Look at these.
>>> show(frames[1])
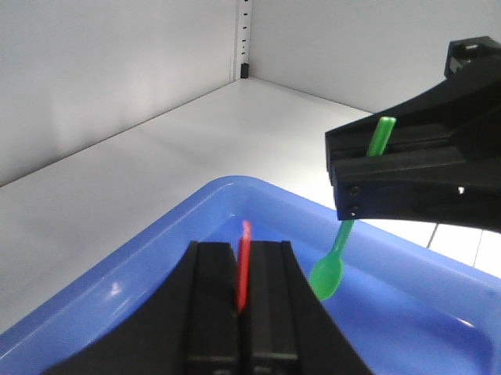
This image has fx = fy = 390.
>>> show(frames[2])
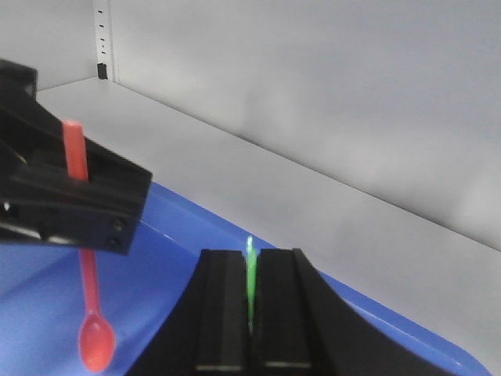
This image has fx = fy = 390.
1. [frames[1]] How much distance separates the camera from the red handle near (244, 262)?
Around 9.7 cm
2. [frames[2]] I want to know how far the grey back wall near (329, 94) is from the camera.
Around 43.7 cm
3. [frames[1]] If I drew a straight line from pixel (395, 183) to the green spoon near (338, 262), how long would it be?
Around 6.6 cm
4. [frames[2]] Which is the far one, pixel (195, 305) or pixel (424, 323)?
Pixel (424, 323)
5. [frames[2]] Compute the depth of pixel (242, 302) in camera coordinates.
Around 8.6 cm
